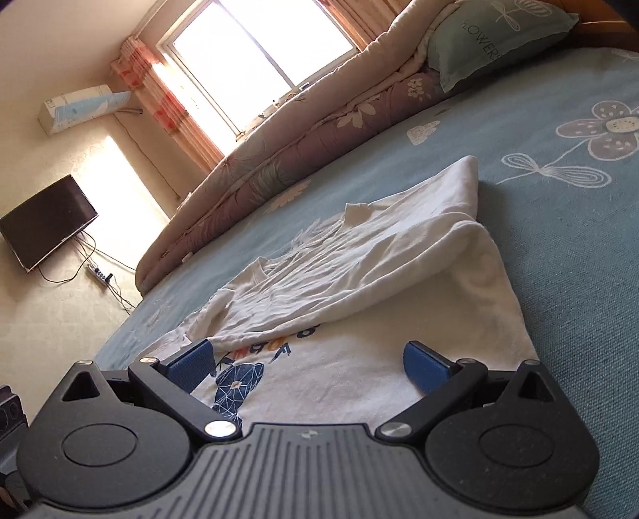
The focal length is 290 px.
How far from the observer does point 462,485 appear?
0.124ft

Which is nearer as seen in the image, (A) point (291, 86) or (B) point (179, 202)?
(A) point (291, 86)

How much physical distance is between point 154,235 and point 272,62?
5.814 ft

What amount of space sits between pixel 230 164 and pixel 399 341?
3.037 feet

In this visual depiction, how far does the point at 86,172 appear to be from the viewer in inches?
71.84

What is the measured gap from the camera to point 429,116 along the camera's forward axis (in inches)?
20.47

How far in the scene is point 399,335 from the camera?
0.159 m

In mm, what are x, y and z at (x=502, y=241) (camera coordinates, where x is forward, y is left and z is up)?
(159, -122, 21)

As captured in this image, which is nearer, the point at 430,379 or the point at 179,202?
the point at 430,379

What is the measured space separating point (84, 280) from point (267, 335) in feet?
6.638

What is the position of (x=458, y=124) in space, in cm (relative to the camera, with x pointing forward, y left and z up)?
(37.8, -23.2, 23.3)

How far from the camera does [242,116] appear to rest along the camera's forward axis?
7.994 feet

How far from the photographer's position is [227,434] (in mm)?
56

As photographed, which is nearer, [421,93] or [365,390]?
[365,390]

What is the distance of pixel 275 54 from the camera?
2025mm

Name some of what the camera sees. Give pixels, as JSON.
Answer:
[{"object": "blue flowered sheet", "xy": [567, 248]}, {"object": "curtained window", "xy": [256, 60]}, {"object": "pillow", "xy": [499, 40]}, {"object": "wall television", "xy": [46, 222]}]

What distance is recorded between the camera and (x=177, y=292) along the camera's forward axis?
29.26 inches

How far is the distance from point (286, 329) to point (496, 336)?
0.161 metres
